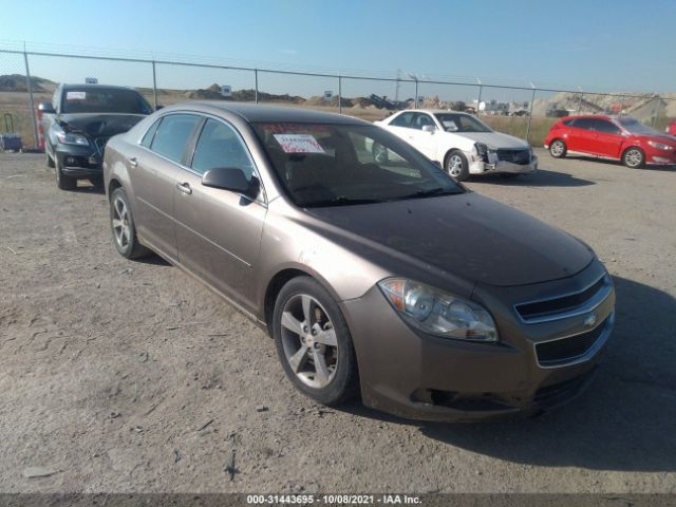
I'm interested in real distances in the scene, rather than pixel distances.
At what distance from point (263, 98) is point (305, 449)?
734 inches

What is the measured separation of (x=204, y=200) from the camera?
3.71 metres

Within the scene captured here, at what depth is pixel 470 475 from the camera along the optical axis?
2.49 meters

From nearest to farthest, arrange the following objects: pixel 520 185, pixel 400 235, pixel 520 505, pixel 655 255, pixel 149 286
pixel 520 505 → pixel 400 235 → pixel 149 286 → pixel 655 255 → pixel 520 185

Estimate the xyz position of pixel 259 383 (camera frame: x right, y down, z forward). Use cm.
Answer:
(-48, 79, 319)

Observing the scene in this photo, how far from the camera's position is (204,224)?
3.72 m

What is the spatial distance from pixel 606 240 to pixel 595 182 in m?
6.25

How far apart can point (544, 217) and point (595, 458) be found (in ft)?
19.3

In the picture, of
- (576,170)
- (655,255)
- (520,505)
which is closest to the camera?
(520,505)

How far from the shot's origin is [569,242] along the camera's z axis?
3.29m

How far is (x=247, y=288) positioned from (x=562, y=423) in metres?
2.01

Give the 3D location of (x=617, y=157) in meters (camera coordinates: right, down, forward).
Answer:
(8.32, -2.85, 15.65)

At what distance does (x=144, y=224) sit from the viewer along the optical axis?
472cm

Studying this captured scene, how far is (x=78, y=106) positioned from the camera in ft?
31.7

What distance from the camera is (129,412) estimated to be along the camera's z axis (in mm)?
2854

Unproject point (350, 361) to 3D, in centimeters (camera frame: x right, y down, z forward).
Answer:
(6, 55, 267)

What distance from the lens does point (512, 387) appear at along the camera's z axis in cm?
246

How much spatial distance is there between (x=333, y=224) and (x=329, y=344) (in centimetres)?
67

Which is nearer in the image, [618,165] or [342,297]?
[342,297]

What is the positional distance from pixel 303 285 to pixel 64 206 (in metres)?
6.08

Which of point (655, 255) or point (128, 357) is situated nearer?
point (128, 357)

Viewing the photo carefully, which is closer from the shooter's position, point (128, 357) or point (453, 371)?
point (453, 371)

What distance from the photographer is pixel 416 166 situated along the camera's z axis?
13.7ft
